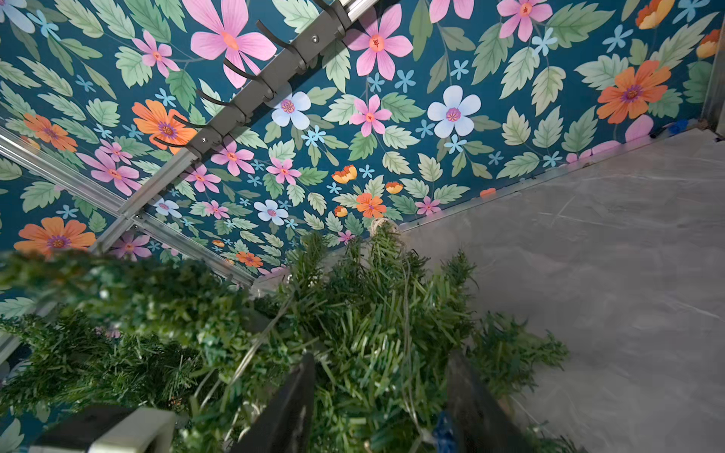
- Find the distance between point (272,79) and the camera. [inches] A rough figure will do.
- 15in
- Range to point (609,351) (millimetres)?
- 300mm
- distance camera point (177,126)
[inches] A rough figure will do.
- 20in
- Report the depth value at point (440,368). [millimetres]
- 172mm
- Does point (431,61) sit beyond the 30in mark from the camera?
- no
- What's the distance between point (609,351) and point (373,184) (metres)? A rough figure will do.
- 0.44m
